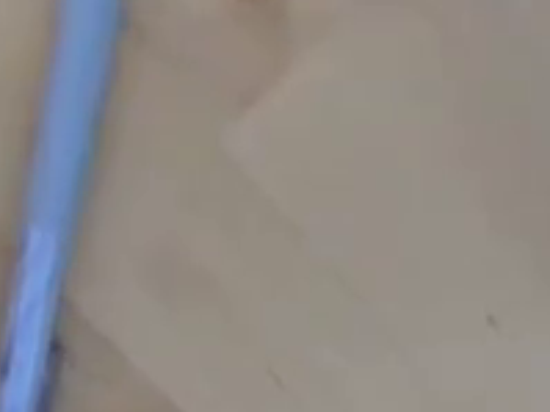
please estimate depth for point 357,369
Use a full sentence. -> From where the picture was taken, point 357,369 is about 215 millimetres away.
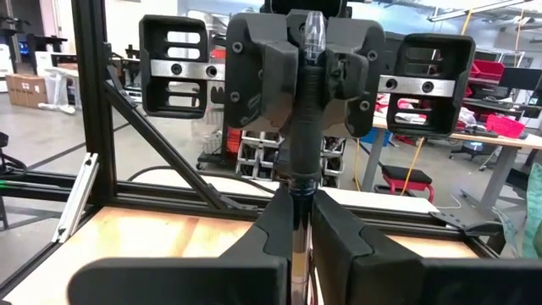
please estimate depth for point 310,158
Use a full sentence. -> From where the picture was taken, point 310,158 is about 97 millimetres away.
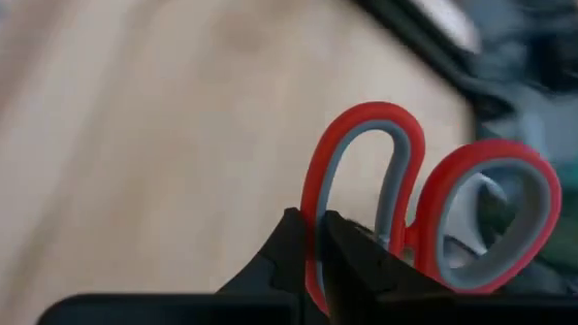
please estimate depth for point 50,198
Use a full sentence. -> From where the picture was taken, point 50,198 is about 192 millimetres away.
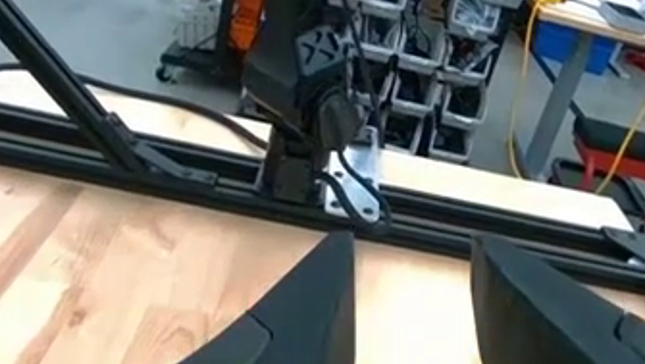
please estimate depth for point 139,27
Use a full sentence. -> From where the picture was taken, point 139,27 is about 3077 millimetres away.
